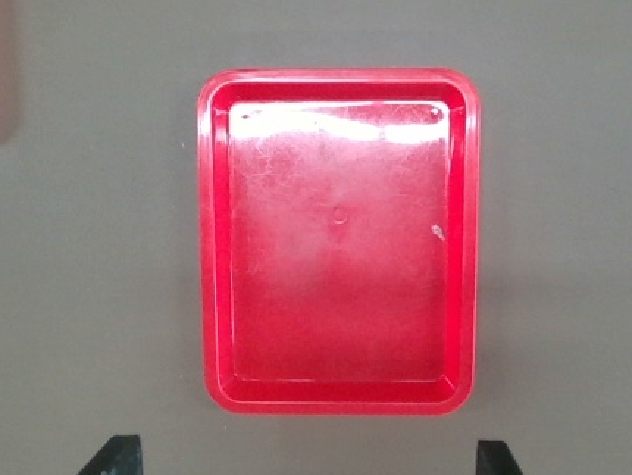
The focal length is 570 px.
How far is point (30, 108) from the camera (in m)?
0.57
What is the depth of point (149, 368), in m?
0.59
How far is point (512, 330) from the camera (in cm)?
58.2
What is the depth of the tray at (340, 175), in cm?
55.3
